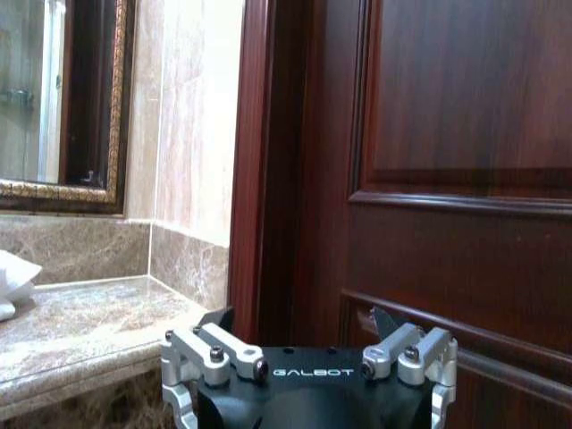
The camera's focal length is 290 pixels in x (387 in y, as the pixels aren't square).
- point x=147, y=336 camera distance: 49.6 cm
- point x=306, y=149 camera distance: 60.2 cm
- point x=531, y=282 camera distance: 35.9 cm
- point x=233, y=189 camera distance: 56.8 cm
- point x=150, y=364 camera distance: 47.5 cm
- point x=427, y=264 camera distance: 44.1 cm
